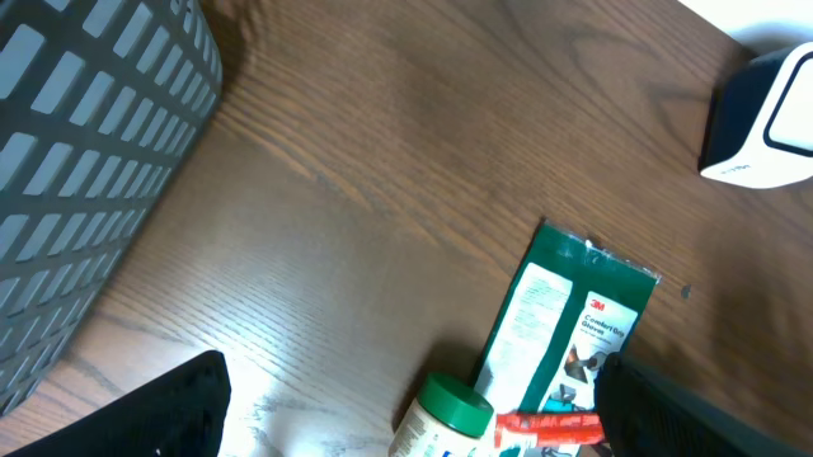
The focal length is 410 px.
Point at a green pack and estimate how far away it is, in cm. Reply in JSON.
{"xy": [579, 292], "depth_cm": 41.1}
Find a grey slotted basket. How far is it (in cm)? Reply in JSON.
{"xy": [111, 69], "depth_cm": 18.7}
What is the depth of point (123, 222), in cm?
30.3
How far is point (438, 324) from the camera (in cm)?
39.9
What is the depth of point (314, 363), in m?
0.38
